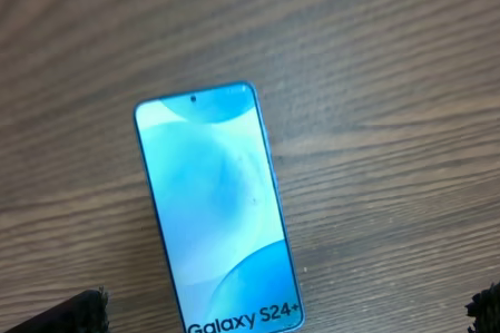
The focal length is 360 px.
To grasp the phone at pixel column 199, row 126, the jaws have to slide left.
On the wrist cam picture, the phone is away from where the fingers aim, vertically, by 0.8cm up.
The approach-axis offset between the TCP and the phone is 13.8cm.
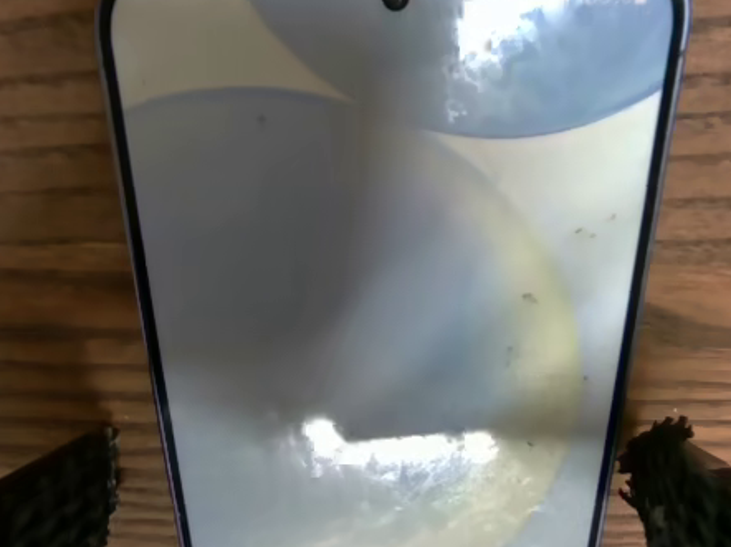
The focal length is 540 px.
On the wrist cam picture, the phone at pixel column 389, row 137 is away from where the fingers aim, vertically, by 5.6cm up.
